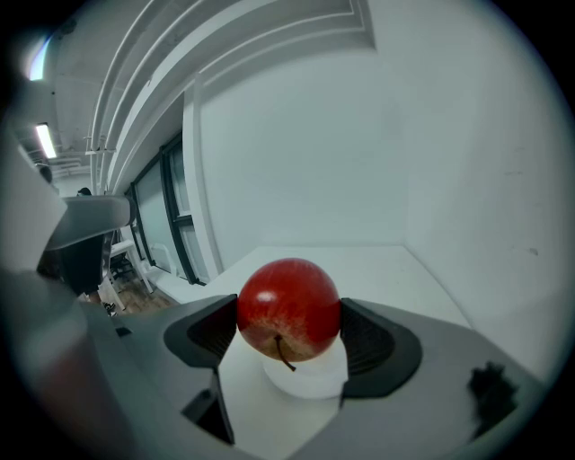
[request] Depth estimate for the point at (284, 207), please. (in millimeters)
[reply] 541mm.
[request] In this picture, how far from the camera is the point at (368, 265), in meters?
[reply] 0.349m.
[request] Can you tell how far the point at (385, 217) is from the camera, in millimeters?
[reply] 427mm.
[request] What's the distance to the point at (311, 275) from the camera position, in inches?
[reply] 2.9in.
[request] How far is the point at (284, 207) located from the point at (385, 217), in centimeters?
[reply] 38.9cm.
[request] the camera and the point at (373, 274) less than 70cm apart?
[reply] Yes.
